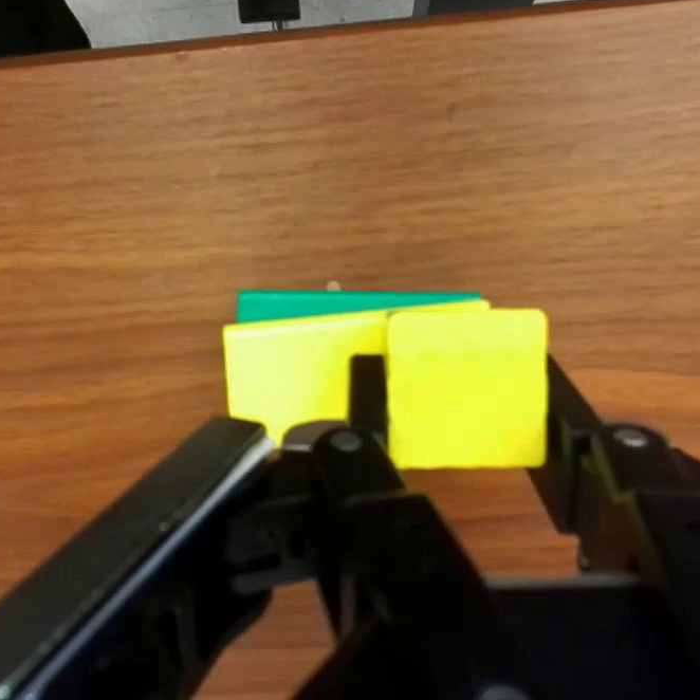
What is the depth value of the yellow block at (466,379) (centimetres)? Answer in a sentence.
Along the camera's viewing axis, the yellow block at (466,379) is 14.8 centimetres out.

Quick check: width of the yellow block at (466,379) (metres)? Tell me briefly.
Measured across, the yellow block at (466,379) comes to 0.030 metres.

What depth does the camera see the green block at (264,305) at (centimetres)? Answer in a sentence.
From the viewpoint of this photo, the green block at (264,305) is 21.4 centimetres away.

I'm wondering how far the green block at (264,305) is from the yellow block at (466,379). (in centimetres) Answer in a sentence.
In the real scene, the yellow block at (466,379) and the green block at (264,305) are separated by 8.1 centimetres, point to point.

